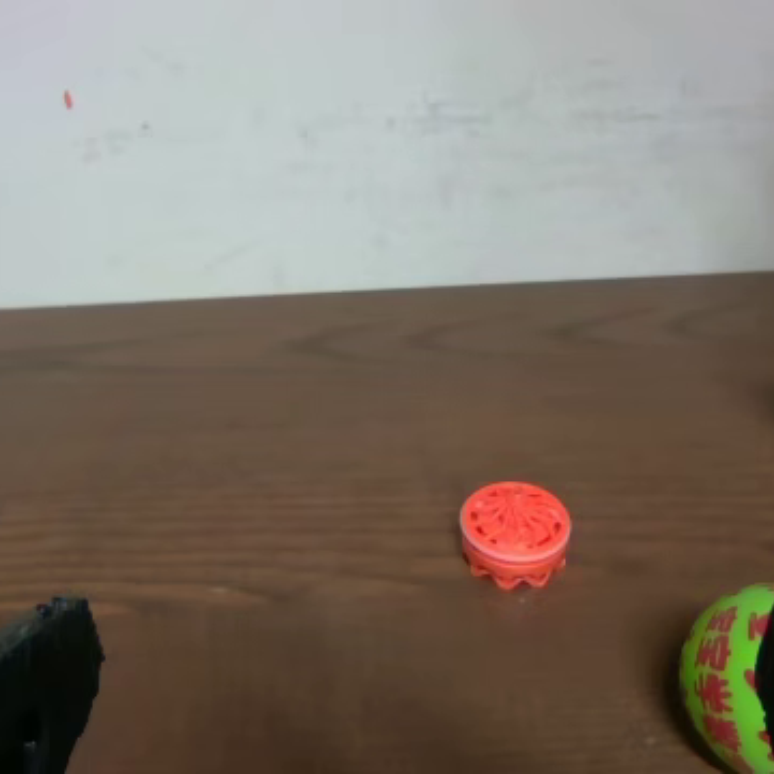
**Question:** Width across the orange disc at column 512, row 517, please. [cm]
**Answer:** 4.9 cm.

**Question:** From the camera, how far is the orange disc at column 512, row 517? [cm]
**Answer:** 33.2 cm.

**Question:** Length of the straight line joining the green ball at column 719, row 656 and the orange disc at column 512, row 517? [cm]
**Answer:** 11.9 cm.

